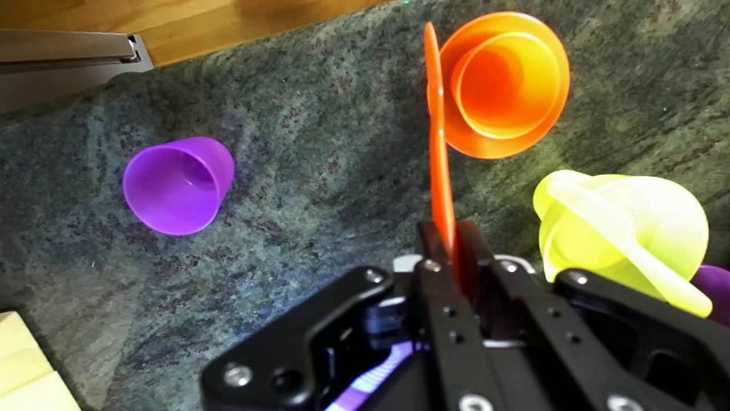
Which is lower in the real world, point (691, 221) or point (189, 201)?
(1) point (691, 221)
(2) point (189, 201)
2
